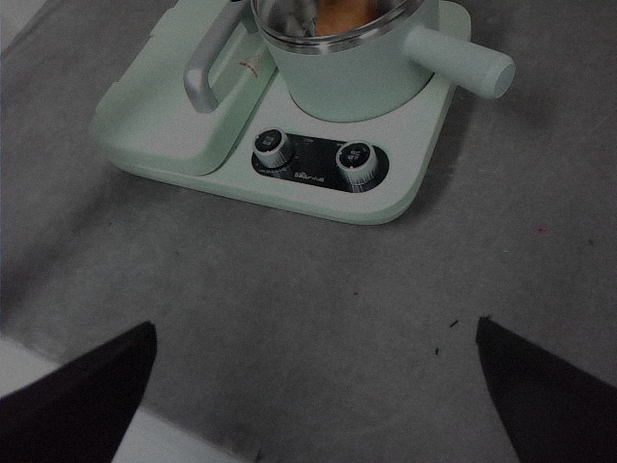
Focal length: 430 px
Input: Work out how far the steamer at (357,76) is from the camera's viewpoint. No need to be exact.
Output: 358 mm
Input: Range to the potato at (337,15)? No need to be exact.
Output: 361 mm
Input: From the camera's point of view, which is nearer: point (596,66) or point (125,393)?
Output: point (125,393)
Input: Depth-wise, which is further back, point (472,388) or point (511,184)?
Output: point (511,184)
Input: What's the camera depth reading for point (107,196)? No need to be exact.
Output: 535 mm
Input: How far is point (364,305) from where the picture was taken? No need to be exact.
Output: 376 mm
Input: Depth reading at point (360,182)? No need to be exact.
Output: 365 mm
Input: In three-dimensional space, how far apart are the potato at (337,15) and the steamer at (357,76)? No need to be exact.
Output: 54 mm
